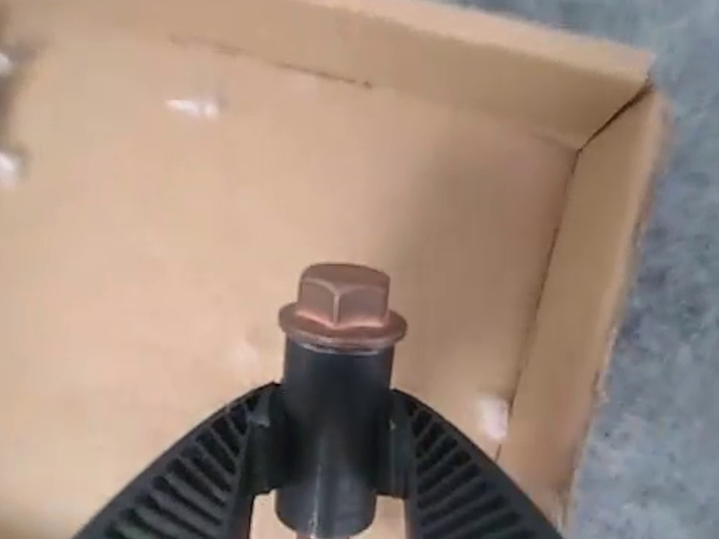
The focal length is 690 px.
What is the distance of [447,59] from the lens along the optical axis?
5.44 inches

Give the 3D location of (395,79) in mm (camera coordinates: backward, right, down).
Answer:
(-159, 8, -43)

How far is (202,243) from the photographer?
170mm

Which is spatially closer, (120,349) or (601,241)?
(601,241)

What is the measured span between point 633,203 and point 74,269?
130mm

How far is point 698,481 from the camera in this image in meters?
0.16

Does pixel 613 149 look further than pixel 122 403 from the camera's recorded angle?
No

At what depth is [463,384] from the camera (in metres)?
0.16

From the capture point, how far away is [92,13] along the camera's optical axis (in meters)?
0.17

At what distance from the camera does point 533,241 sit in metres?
0.16

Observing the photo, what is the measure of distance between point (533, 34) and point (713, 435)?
101 millimetres

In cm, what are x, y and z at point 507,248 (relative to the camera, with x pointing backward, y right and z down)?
(-16.3, 3.5, -0.5)

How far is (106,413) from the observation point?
17.0cm

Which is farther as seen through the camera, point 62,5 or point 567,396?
point 62,5

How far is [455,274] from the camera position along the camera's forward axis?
164mm

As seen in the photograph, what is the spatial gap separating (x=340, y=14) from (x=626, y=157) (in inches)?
2.44

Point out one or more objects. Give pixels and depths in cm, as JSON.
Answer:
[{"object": "cardboard box", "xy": [100, 314], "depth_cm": 17.1}, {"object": "black sleeve", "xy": [331, 464], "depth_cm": 11.3}, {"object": "copper bolt", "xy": [340, 304], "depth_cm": 10.9}]

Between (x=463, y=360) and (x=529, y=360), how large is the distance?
0.01 meters
